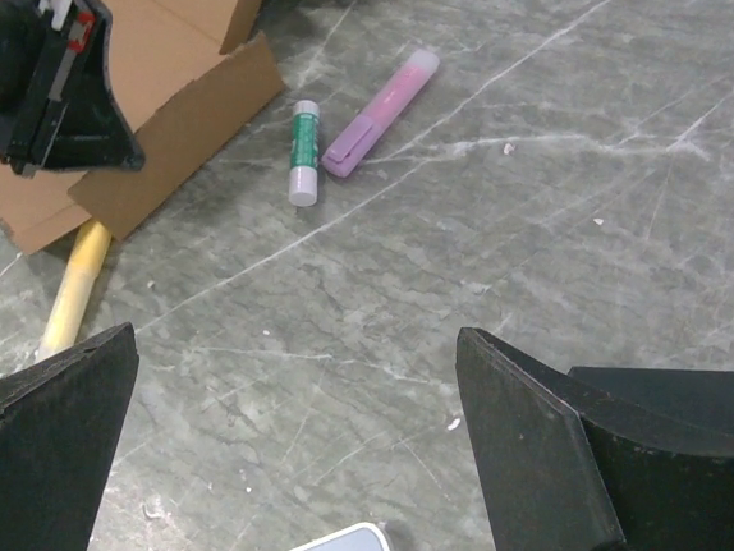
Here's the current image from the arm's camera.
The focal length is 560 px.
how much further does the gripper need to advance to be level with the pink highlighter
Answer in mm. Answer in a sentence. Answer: The remaining forward travel before the fingers are even with the pink highlighter is 254 mm.
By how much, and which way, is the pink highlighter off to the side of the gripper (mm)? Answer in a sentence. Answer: Measured left/right from the fingertips, the pink highlighter sits 44 mm right.
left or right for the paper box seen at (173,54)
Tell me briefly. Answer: The paper box lies to the gripper's left.
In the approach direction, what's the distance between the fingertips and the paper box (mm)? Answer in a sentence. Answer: In the pointing direction, the distance still to close between the jaws and the paper box is 359 mm.
